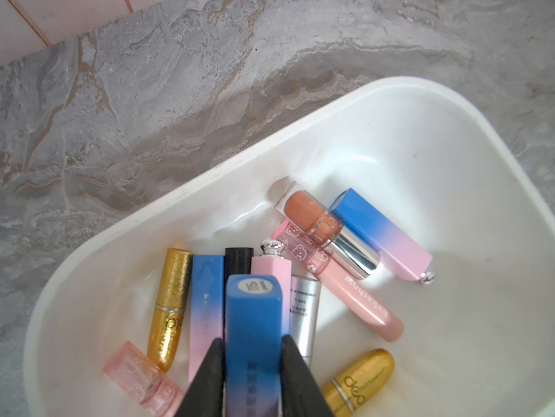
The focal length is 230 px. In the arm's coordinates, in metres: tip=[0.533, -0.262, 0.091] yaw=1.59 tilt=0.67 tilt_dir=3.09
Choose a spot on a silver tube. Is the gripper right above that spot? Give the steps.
Silver tube: pixel (305, 317)
Spot straight below the gripper: (252, 345)
Offset right in the picture: about 0.037 m
Offset up in the picture: about -0.002 m
Picture right, in the arm's axes = (cos(yaw), sin(yaw)) = (cos(1.59), sin(1.59)) = (-0.019, 1.000)
Picture up, in the arm's axes = (-sin(yaw), cos(yaw)) = (-1.000, -0.019)
Move = offset right * picture right + offset up * picture up = 0.037 * (-0.019, 1.000) + (-0.002) * (-1.000, -0.019) = (0.001, 0.037) m
Goal = tip + move = (0.533, -0.262) + (0.001, 0.037) = (0.534, -0.225) m
Length of the move = sqrt(0.001^2 + 0.037^2) = 0.037 m
Lined up (within 0.02 m)? 0.037 >= 0.02, so no
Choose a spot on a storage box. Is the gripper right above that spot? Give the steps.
Storage box: pixel (430, 173)
Spot straight below the gripper: (252, 345)
Offset right in the picture: about 0.119 m
Offset up in the picture: about 0.084 m
Picture right, in the arm's axes = (cos(yaw), sin(yaw)) = (cos(1.59), sin(1.59)) = (-0.019, 1.000)
Picture up, in the arm's axes = (-sin(yaw), cos(yaw)) = (-1.000, -0.019)
Move = offset right * picture right + offset up * picture up = 0.119 * (-0.019, 1.000) + 0.084 * (-1.000, -0.019) = (-0.086, 0.117) m
Goal = tip + move = (0.533, -0.262) + (-0.086, 0.117) = (0.447, -0.145) m
Length of the move = sqrt((-0.086)^2 + 0.117^2) = 0.145 m
Lined up (within 0.02 m)? 0.145 >= 0.02, so no
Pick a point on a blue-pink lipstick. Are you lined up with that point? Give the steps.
Blue-pink lipstick: pixel (252, 307)
Spot straight below the gripper: (252, 345)
Offset right in the picture: about -0.002 m
Offset up in the picture: about 0.018 m
Picture right, in the arm's axes = (cos(yaw), sin(yaw)) = (cos(1.59), sin(1.59)) = (-0.019, 1.000)
Picture up, in the arm's axes = (-sin(yaw), cos(yaw)) = (-1.000, -0.019)
Move = offset right * picture right + offset up * picture up = -0.002 * (-0.019, 1.000) + 0.018 * (-1.000, -0.019) = (-0.018, -0.002) m
Goal = tip + move = (0.533, -0.262) + (-0.018, -0.002) = (0.515, -0.264) m
Length of the move = sqrt((-0.018)^2 + (-0.002)^2) = 0.018 m
Lined up (within 0.02 m)? 0.018 < 0.02, so yes
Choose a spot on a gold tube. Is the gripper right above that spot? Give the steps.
Gold tube: pixel (170, 307)
Spot straight below the gripper: (252, 345)
Offset right in the picture: about -0.049 m
Offset up in the picture: about 0.005 m
Picture right, in the arm's axes = (cos(yaw), sin(yaw)) = (cos(1.59), sin(1.59)) = (-0.019, 1.000)
Picture up, in the arm's axes = (-sin(yaw), cos(yaw)) = (-1.000, -0.019)
Move = offset right * picture right + offset up * picture up = -0.049 * (-0.019, 1.000) + 0.005 * (-1.000, -0.019) = (-0.004, -0.049) m
Goal = tip + move = (0.533, -0.262) + (-0.004, -0.049) = (0.529, -0.311) m
Length of the move = sqrt((-0.004)^2 + (-0.049)^2) = 0.049 m
Lined up (within 0.02 m)? 0.049 >= 0.02, so no
